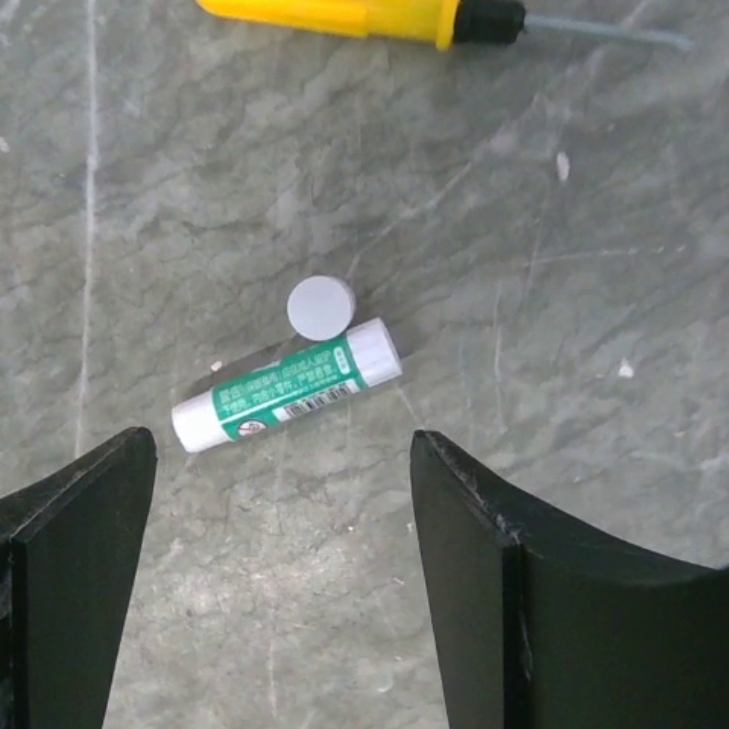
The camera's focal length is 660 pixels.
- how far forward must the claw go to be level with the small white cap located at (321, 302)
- ~0.061 metres
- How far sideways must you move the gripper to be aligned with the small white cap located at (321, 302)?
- 0.009 metres to the right
